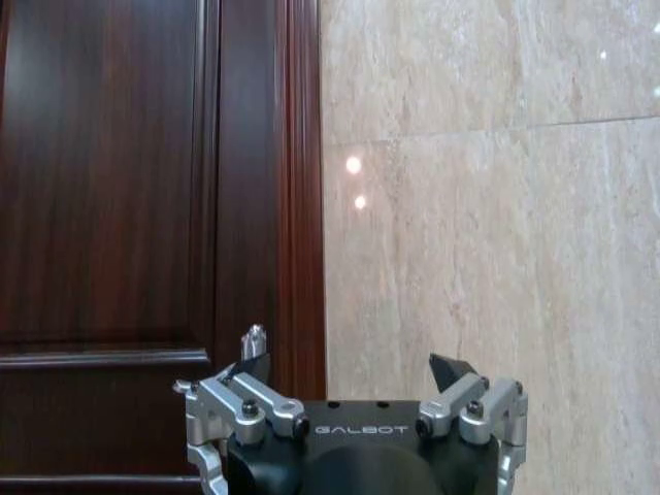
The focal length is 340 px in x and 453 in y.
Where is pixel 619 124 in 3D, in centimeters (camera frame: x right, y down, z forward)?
(35.0, -11.8, 40.9)

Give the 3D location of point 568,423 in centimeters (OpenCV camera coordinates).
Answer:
(27.0, 14.7, 38.3)

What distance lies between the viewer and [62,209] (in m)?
0.588

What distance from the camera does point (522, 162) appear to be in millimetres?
421

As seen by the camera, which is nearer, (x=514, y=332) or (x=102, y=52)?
(x=514, y=332)

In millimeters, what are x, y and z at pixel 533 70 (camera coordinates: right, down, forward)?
(259, -177, 432)

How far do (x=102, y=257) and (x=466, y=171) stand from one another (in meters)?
0.586

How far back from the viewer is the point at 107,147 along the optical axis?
1.916 ft

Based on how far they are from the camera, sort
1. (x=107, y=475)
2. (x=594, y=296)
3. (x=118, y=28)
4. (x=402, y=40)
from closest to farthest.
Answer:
(x=594, y=296) < (x=402, y=40) < (x=107, y=475) < (x=118, y=28)

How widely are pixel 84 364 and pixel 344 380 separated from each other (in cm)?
44.7

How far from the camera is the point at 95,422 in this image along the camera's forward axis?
0.540 metres

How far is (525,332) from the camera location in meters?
0.399

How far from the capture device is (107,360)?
548 millimetres

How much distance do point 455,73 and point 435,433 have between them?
0.405 metres

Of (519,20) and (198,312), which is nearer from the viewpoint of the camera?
(519,20)

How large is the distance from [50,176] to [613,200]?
865 millimetres

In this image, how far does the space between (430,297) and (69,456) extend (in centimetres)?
60.1

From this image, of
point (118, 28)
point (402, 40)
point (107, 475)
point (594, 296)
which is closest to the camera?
point (594, 296)

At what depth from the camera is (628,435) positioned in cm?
37.3

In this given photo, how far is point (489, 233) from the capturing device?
417 mm

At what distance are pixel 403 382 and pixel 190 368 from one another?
1.103ft

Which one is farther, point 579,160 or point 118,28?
point 118,28

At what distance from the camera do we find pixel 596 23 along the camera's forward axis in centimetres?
42.6
